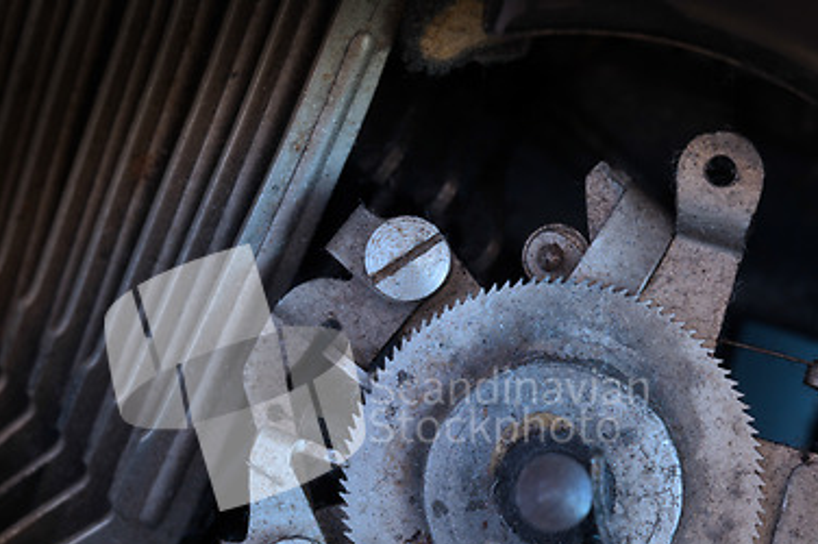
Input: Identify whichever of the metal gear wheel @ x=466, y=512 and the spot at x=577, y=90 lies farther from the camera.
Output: spot at x=577, y=90
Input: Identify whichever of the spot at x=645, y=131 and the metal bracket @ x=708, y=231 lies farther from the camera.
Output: spot at x=645, y=131
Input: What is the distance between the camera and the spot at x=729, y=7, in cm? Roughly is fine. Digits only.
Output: 16
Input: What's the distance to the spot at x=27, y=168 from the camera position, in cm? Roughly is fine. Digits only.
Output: 18
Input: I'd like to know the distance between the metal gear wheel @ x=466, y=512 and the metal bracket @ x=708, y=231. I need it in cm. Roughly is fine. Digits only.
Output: 3
